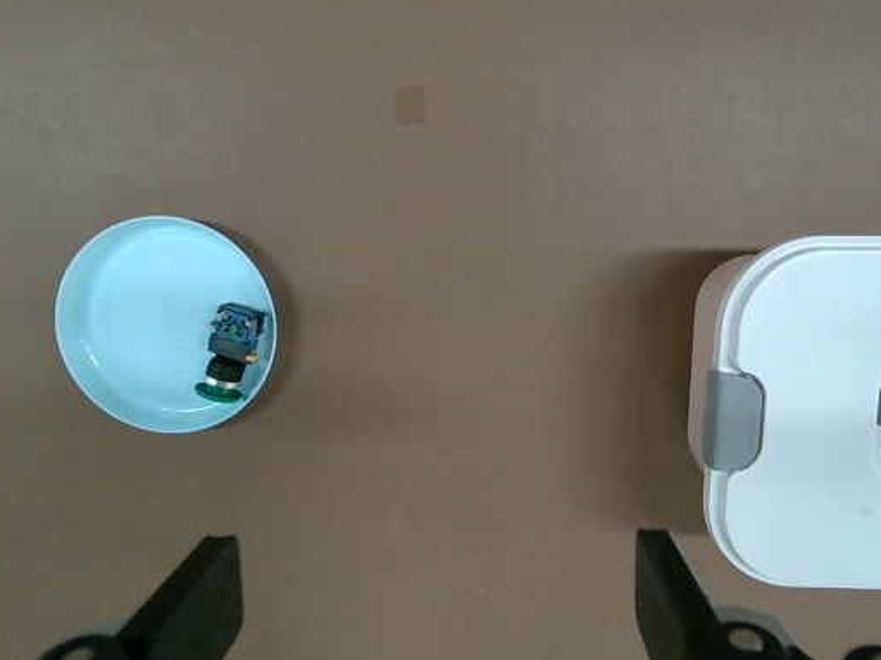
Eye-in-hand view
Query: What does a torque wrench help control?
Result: It helps control how tightly a bolt or nut is fastened.
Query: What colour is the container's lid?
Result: White
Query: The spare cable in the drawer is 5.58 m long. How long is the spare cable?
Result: The spare cable is 5.58 m long.
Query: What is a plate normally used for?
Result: Serving or holding food
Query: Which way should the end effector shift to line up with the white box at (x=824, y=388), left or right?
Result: right
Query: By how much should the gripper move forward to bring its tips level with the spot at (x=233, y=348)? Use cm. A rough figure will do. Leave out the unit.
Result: 38
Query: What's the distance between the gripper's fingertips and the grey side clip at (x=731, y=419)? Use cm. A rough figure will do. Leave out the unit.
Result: 31
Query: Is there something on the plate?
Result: Yes, there is
